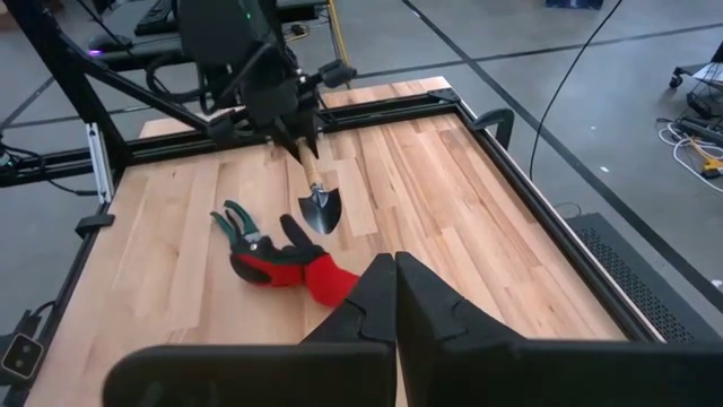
In this image, the depth of the spot at 585,295 is roughly forty-nine centimetres.
Checking the spot at 186,279 against the spot at 149,147, the farther from the camera turns out to be the spot at 149,147.
From the viewpoint of this photo, the spot at 703,172 is one hundred eighty-eight centimetres away.
